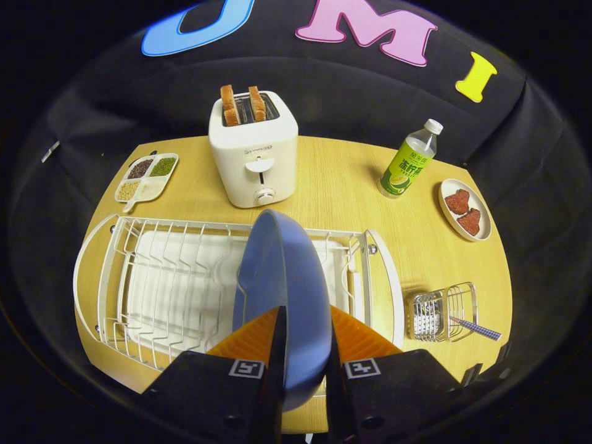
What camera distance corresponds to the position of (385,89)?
387 mm

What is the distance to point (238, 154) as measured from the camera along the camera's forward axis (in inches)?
9.39

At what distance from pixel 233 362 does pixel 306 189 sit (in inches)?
14.35

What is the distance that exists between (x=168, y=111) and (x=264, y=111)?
408mm

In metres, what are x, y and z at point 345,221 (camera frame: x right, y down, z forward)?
(0.090, -0.001, 0.360)

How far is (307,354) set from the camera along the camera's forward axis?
7.0cm

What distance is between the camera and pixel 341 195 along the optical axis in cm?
39.1

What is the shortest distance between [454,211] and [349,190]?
0.922 ft

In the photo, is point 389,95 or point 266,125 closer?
point 266,125

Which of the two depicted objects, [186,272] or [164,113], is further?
[164,113]

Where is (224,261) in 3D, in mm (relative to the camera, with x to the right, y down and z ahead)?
(-110, 67, 289)

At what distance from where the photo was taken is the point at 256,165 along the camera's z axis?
0.815ft

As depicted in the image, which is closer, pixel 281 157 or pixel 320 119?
pixel 281 157

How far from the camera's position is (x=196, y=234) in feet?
1.015

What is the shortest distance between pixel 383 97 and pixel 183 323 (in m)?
0.716

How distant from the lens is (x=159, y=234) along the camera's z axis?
299 millimetres

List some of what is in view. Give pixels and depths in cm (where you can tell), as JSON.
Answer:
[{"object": "white toaster", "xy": [254, 150], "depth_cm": 24.0}, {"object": "small wire basket", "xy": [443, 311]}, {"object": "green-labelled bottle", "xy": [408, 160], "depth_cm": 30.5}, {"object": "spoon", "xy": [477, 327]}, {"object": "wooden table", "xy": [340, 179], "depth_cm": 41.7}, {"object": "blue plate", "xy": [283, 277]}]

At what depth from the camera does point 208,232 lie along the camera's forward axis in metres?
0.314
